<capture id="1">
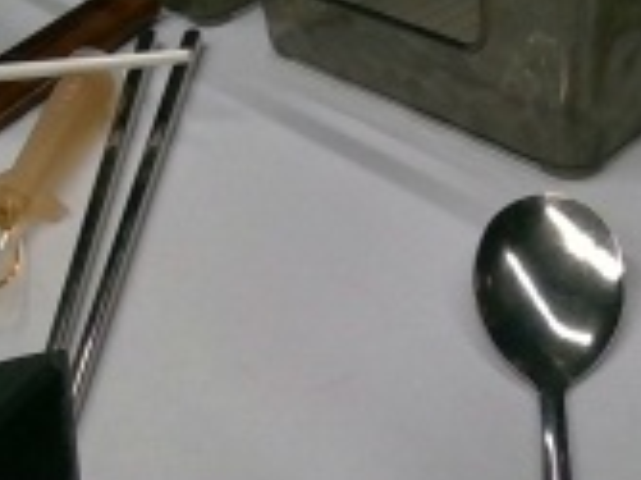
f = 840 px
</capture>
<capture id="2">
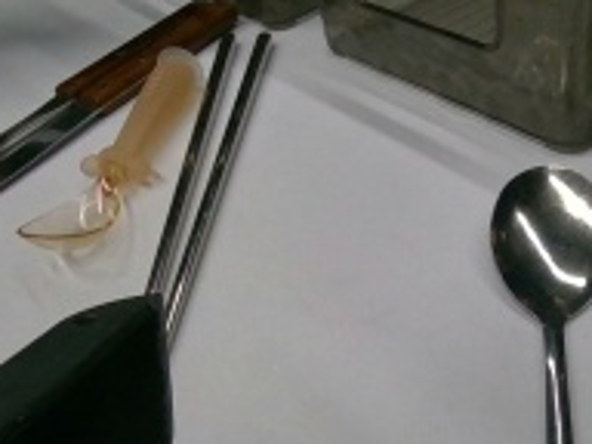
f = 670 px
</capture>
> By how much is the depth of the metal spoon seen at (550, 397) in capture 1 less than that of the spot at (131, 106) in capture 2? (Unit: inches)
5.9 in
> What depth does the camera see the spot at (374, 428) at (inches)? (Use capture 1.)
About 7.2 in
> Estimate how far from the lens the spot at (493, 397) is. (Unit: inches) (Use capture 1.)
About 7.3 in
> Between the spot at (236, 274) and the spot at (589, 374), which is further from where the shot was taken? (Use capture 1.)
The spot at (236, 274)
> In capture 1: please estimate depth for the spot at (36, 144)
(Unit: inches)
About 11.4 in
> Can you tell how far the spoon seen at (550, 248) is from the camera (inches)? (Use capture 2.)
About 7.4 in
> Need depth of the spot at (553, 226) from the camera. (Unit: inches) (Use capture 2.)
About 7.5 in
